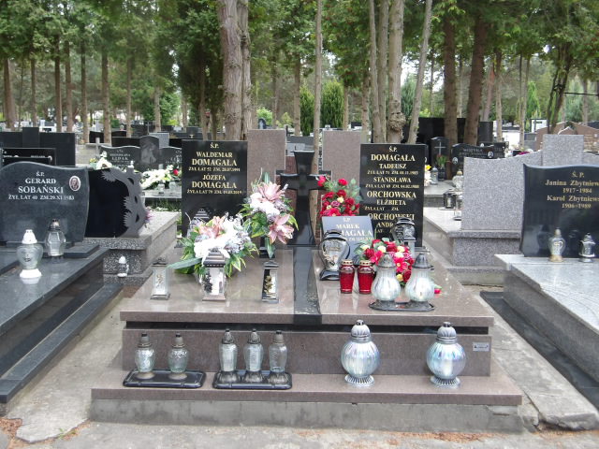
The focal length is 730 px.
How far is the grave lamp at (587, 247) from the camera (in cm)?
551.0
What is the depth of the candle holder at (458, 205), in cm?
679.8
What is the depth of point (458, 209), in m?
6.753
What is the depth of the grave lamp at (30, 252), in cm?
473.2
